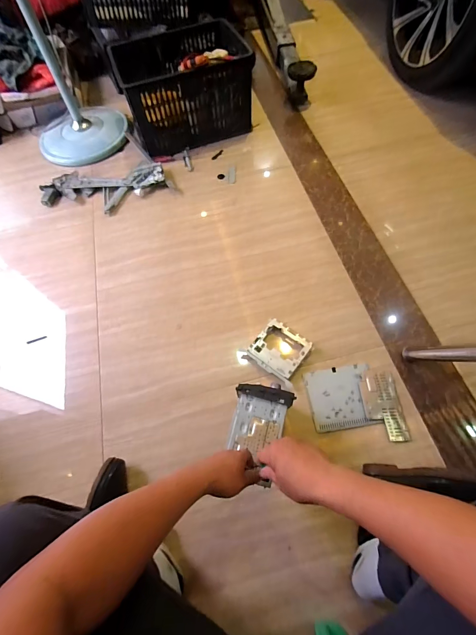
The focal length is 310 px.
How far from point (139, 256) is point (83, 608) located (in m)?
0.953

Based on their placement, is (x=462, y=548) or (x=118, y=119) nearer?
(x=462, y=548)

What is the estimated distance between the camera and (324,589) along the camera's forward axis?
0.657 m

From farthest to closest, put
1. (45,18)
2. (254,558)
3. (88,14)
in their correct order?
1. (45,18)
2. (88,14)
3. (254,558)

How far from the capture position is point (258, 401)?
2.100 feet

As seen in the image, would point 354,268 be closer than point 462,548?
No

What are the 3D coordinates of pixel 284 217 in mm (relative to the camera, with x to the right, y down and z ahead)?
(170, -362, 1125)

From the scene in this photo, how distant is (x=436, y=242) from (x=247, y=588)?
113.0 centimetres

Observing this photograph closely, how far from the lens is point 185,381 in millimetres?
875

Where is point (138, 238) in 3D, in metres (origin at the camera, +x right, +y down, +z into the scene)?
(-0.361, -0.286, 1.128)

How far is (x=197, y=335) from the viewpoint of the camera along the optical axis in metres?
0.931

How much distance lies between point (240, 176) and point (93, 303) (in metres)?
0.754

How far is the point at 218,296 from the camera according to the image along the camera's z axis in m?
0.980

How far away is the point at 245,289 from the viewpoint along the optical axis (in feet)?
3.241

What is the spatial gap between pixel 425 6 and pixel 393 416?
162.8cm

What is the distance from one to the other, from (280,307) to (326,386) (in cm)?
26.6

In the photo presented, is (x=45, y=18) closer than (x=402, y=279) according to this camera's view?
No

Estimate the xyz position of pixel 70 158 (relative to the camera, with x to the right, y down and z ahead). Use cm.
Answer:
(-77.6, -73.7, 144.0)

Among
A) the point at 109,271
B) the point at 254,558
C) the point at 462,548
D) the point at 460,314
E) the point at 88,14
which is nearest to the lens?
the point at 462,548

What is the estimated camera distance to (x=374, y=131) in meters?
1.301

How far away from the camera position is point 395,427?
2.605ft

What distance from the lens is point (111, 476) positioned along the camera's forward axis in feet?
2.318

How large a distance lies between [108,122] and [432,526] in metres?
1.811
